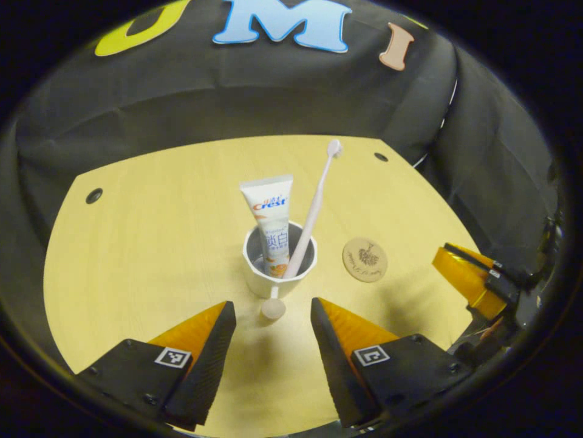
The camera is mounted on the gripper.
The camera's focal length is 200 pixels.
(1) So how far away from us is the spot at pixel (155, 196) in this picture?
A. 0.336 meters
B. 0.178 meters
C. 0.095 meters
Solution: A. 0.336 meters
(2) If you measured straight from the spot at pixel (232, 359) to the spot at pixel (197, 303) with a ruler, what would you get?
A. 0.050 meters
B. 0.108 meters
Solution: B. 0.108 meters
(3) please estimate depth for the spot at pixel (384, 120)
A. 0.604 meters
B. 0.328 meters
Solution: A. 0.604 meters
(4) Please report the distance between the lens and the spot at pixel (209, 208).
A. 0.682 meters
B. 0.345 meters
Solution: B. 0.345 meters
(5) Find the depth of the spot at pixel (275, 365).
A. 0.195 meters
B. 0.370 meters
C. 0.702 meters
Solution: A. 0.195 meters
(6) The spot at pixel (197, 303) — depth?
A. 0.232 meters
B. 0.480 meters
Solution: A. 0.232 meters
